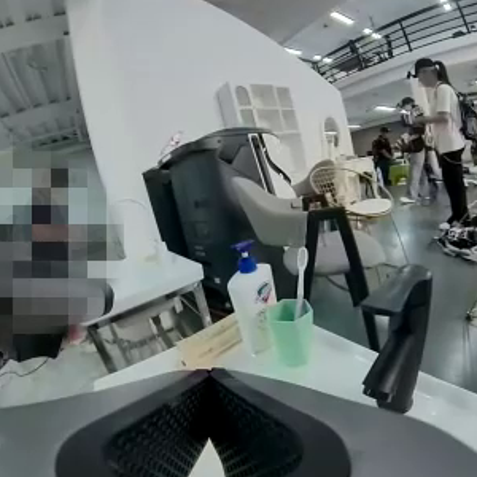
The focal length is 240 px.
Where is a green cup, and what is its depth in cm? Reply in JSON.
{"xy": [293, 334], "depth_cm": 33.6}
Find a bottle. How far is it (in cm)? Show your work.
Position in the image: (250, 288)
Edges: (231, 301), (274, 293)
Size in the image = sqrt((274 - 231)**2 + (301 - 293)**2) = 44 px
Real size ~ 7.4 cm
Depth = focal length * real size / size in the image = 240 * 7.4 / 44 = 40.4 cm
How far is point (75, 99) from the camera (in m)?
2.45
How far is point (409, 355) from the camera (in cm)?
17.4
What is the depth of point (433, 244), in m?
1.56
